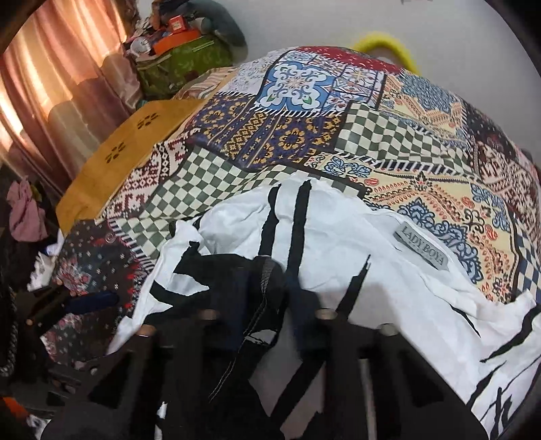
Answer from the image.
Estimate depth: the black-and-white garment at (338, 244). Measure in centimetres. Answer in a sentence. Its depth is about 12.2 centimetres.
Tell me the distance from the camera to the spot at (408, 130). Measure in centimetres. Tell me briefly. Depth: 21.9 centimetres.
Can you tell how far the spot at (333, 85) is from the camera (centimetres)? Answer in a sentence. The spot at (333, 85) sits about 28.4 centimetres away.
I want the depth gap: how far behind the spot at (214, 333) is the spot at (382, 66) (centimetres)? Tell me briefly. Approximately 22.8 centimetres.
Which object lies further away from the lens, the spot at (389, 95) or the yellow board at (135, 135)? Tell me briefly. Looks like the yellow board at (135, 135).
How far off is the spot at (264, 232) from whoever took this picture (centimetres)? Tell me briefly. Roughly 13.4 centimetres from the viewpoint.
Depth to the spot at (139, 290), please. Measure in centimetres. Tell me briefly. 16.2 centimetres, roughly.
